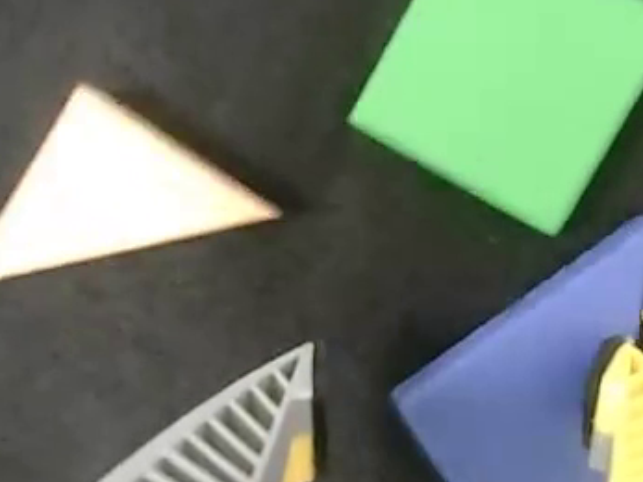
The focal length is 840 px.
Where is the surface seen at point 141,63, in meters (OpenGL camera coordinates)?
(-0.027, 0.027, -0.129)

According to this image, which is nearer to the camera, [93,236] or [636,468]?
[636,468]

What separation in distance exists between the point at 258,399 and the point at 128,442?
34mm

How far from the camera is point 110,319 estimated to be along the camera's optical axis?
0.431 ft

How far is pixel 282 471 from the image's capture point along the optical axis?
10.2 cm

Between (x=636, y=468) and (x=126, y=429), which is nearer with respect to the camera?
(x=636, y=468)

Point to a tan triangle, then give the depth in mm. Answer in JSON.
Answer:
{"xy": [112, 191], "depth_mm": 126}

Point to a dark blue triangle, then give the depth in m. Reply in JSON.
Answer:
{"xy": [517, 427], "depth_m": 0.121}

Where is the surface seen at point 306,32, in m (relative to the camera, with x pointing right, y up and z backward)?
(-0.002, 0.031, -0.125)

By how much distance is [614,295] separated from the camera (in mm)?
119

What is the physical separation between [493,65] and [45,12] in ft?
0.223

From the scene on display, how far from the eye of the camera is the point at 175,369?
0.130 m

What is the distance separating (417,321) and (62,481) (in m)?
0.061

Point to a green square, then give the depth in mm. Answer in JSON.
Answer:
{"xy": [517, 62], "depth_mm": 116}

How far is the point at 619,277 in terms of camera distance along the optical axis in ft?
0.389

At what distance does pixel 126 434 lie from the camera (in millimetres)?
132

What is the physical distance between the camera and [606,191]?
0.395 ft

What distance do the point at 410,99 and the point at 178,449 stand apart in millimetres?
56

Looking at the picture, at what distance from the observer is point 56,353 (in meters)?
0.133
